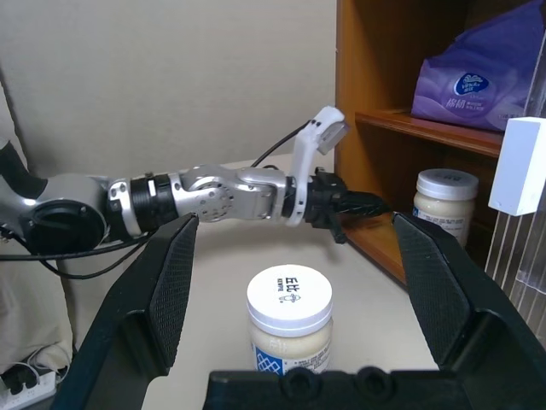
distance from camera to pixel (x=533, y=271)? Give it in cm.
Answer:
approx. 22.0 cm
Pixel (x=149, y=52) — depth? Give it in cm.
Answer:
approx. 87.7 cm
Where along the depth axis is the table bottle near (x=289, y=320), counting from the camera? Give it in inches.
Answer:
approx. 7.7 in
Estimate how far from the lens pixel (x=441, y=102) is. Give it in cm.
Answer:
approx. 31.1 cm
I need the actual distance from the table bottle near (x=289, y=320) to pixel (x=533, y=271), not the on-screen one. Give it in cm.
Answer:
approx. 16.7 cm
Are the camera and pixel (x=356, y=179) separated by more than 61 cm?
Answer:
no
